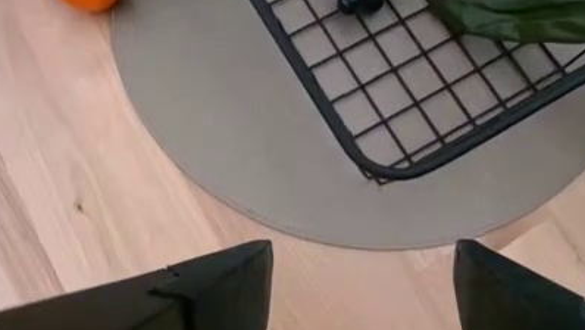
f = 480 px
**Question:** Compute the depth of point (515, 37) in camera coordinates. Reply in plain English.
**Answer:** I'd estimate 29.7 centimeters.

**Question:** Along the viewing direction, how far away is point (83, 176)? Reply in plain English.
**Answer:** Close to 31.4 centimeters.

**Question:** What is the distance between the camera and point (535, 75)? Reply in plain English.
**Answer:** It's about 32.3 centimeters away.

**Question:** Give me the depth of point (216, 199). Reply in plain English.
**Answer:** Its depth is about 30.6 centimeters.

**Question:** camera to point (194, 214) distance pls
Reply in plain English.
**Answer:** The depth is 30.4 centimeters.

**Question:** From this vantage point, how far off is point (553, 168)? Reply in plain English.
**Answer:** 30.3 centimeters from the camera.

